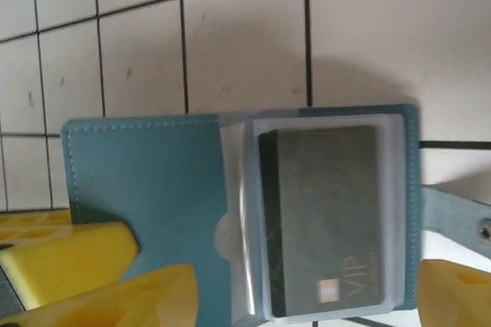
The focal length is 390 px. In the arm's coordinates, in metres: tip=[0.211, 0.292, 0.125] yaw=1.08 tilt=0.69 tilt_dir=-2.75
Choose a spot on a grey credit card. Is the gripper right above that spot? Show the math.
Grey credit card: at (325, 217)
Where the gripper would land: (429, 199)
Offset right in the picture ≈ -0.037 m
Offset up in the picture ≈ -0.005 m
Picture right, in the arm's axes = (cos(yaw), sin(yaw)) = (cos(1.08), sin(1.08)) = (0.471, 0.882)
Picture up, in the arm's axes = (-sin(yaw), cos(yaw)) = (-0.882, 0.471)
Move = offset right * picture right + offset up * picture up = -0.037 * (0.471, 0.882) + (-0.005) * (-0.882, 0.471) = (-0.013, -0.035) m
Target = tip + move = (0.211, 0.292) + (-0.013, -0.035) = (0.198, 0.257) m
Length of the move = sqrt((-0.013)^2 + (-0.035)^2) = 0.037 m
Lined up (within 0.02 m)? 0.037 >= 0.02, so no
